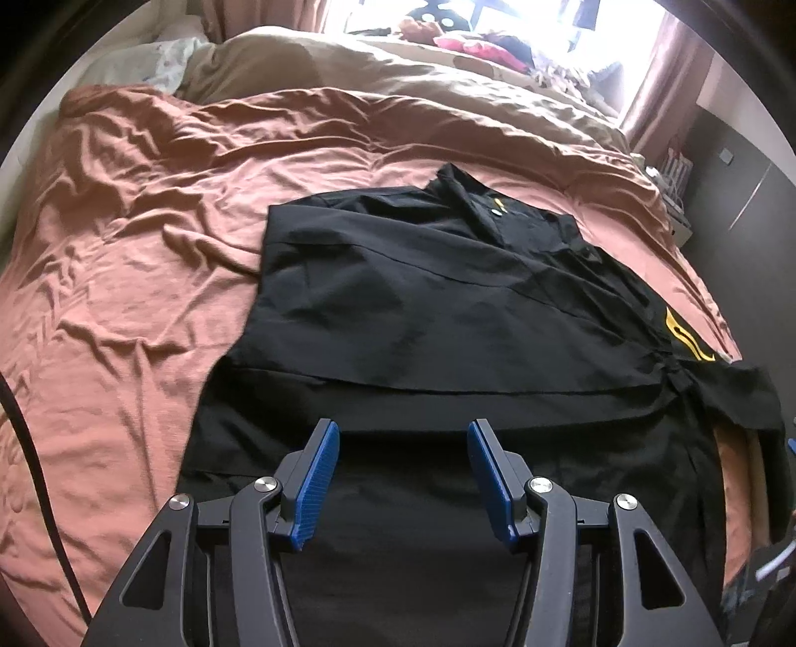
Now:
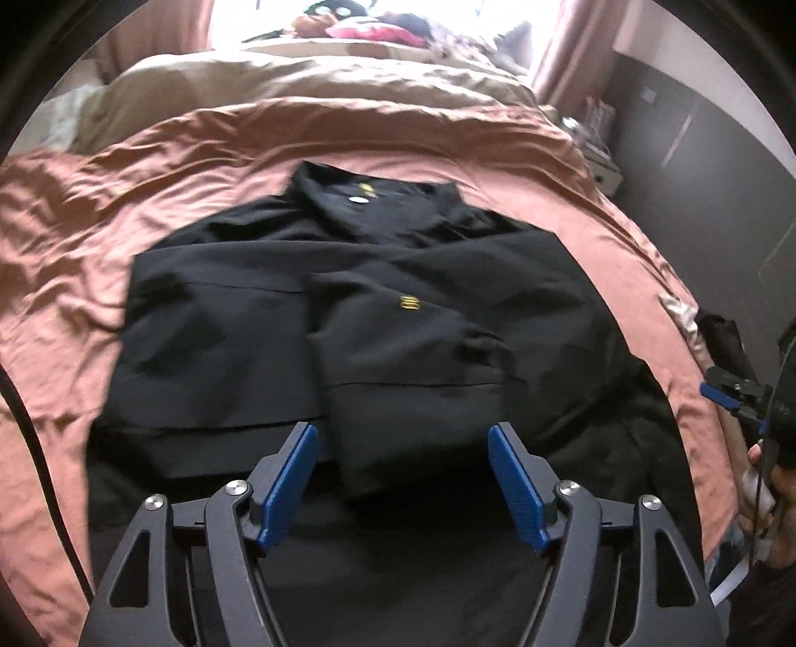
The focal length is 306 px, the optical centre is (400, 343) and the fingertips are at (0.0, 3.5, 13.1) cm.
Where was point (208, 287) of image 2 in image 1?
[374, 254]
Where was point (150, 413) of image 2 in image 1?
[307, 361]
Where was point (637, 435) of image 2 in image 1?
[695, 461]
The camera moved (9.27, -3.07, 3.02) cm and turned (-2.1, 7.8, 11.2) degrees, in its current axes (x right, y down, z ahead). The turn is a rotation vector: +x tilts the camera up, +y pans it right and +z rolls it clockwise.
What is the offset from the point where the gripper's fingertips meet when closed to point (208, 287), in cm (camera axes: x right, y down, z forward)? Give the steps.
Match in image 1: (374, 254)
Lens distortion: too large to triangulate
Depth by eye ≈ 22.4 cm
Right of the camera ≈ -16.6 cm
Down from the camera ≈ -4.8 cm
From the fingertips = (right, down, depth) - fingertips = (-16.6, -4.8, 22.4) - (0.0, 3.5, 13.1) = (-16.6, -8.3, 9.3) cm
Would closing now pinch that exact spot? no
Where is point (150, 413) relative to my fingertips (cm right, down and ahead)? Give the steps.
Match in image 1: (307, 361)
Lens distortion: too large to triangulate
Depth by eye ≈ 16.2 cm
Right of the camera ≈ -18.1 cm
Down from the camera ≈ 5.1 cm
From the fingertips = (right, down, depth) - fingertips = (-18.1, 5.1, 16.2) - (0.0, 3.5, 13.1) = (-18.1, 1.6, 3.1) cm
Would closing now pinch that exact spot? no
